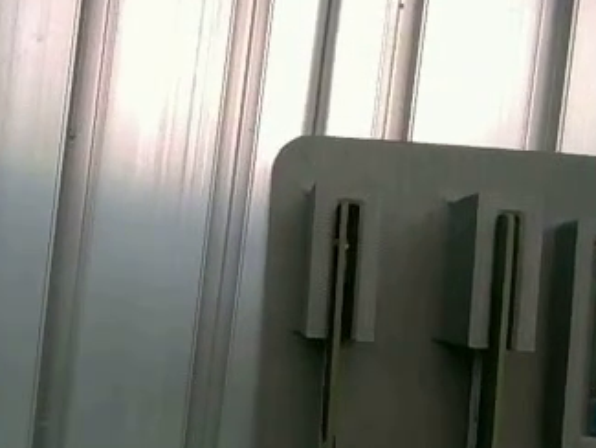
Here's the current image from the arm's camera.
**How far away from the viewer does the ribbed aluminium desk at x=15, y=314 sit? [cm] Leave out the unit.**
18

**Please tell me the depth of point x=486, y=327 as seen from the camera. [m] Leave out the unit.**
0.16

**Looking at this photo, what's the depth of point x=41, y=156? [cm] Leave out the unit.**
19

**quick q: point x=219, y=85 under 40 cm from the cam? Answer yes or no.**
Yes

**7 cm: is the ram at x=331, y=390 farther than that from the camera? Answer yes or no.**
Yes

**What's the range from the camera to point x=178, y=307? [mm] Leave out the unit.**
186

